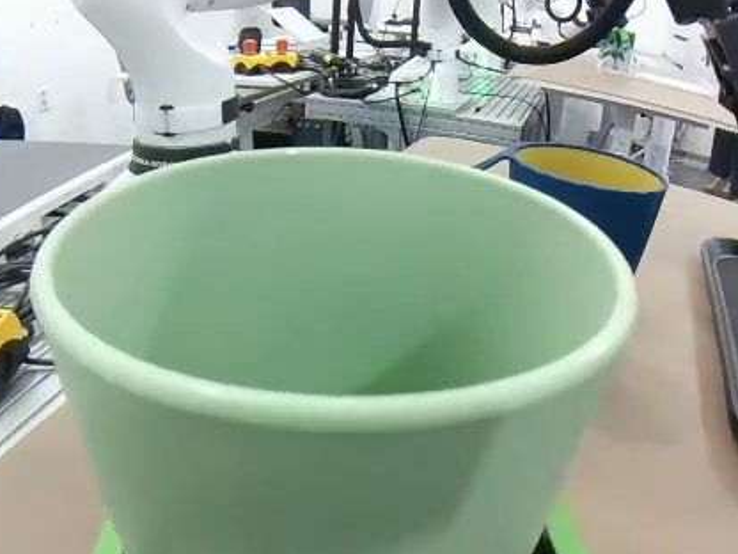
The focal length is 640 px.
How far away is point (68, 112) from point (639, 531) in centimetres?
321.6

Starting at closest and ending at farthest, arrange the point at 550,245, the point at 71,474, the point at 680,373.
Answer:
the point at 550,245 < the point at 71,474 < the point at 680,373

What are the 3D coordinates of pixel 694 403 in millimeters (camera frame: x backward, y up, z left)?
(-328, -68, -186)

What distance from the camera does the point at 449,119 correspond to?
1.52 meters

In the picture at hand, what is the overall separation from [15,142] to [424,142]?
74.2 centimetres

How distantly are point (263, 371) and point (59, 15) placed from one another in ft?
10.48

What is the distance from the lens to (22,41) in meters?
2.52

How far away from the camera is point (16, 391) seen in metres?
0.51

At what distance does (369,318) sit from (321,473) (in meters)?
0.07

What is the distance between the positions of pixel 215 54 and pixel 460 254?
22.91 inches

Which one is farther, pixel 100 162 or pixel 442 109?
pixel 442 109

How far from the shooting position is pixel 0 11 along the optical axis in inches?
92.96

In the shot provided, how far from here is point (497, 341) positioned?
0.11 metres

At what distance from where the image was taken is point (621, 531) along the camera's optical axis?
0.24m

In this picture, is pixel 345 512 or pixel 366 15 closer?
pixel 345 512

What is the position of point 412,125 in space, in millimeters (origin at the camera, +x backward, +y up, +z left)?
(-1563, 377, -108)

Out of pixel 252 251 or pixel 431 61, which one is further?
pixel 431 61

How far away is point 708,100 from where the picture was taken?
5.147ft

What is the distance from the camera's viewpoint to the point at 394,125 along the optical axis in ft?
5.16

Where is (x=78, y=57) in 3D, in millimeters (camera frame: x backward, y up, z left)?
(-2844, 1122, 1415)

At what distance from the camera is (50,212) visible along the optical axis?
766mm

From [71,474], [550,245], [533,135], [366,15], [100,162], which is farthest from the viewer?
[366,15]

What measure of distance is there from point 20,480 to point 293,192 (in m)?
0.22
